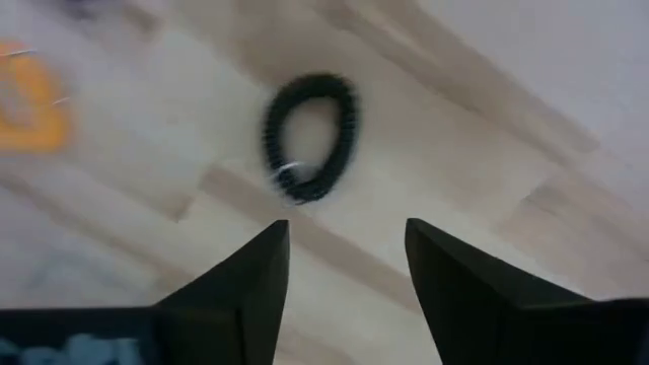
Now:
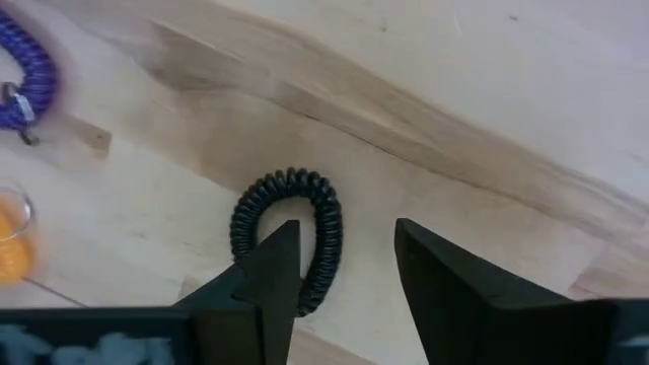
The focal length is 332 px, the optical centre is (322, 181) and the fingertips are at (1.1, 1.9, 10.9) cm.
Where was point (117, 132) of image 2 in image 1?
[168, 19]
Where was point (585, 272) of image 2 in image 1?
[538, 188]
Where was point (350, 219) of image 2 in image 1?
[367, 122]
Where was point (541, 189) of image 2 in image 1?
[514, 113]
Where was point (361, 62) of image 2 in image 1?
out of view
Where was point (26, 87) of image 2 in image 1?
out of view
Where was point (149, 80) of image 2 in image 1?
out of view
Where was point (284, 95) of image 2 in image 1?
[325, 6]
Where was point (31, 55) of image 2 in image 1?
out of view
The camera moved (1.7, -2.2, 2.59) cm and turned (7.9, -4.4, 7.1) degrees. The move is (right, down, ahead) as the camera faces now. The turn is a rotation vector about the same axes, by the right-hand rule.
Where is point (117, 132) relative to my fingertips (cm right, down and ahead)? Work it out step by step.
Match in image 1: (168, 19)
Lens distortion: small
Without the rotation = (168, 19) rotated by (-7.9, 4.4, -7.1) degrees = (190, 93)
Parallax in x = 190 − 117 = 73 px
Pixels from centre = 190 − 322 = -132 px
Depth = (focal length × move right − pixels from centre × move ahead) / parallax = (332 × 1.7 − (-132) × 2.59) / 73 = (564.4 − (-341.88)) / 73 = 906.28 / 73 = 12.4 cm
Right of the camera = (x − centre x) × depth / focal length = (117 − 322) × 12.4 / 332 = -7.7 cm
Down from the camera = (y − centre y) × depth / focal length = (132 − 181) × 12.4 / 332 = -1.8 cm
From the fingertips = (right, down, depth) − fingertips = (-7.7, -1.8, 12.4) − (1.1, 1.9, 10.9) = (-8.8, -3.7, 1.5) cm
Between the fingers? no
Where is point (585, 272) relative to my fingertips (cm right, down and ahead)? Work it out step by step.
Match in image 1: (538, 188)
Lens distortion: small
Without the rotation = (538, 188) rotated by (-7.9, 4.4, -7.1) degrees = (580, 206)
Parallax in y = 206 − 272 = -66 px
Pixels from centre = 206 − 181 = 25 px
Depth = (focal length × move down − pixels from centre × move ahead) / parallax = (332 × (-2.2) − 25 × 2.59) / (-66) = (-730.4 − 64.75) / (-66) = -795.15 / (-66) = 12.0 cm
Right of the camera ≈ 9.7 cm
Down from the camera ≈ 3.4 cm
From the fingertips = (right, down, depth) − fingertips = (9.7, 3.4, 12.0) − (1.1, 1.9, 10.9) = (8.6, 1.5, 1.1) cm
Between the fingers? no
